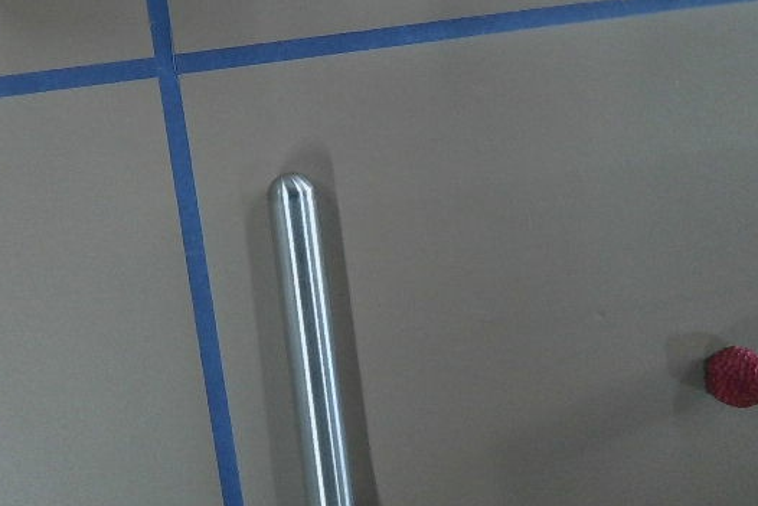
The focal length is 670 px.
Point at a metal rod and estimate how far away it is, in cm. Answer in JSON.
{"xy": [294, 216], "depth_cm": 32.6}
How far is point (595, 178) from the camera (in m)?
0.35
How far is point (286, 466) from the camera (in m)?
0.34
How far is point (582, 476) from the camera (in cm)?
35.9
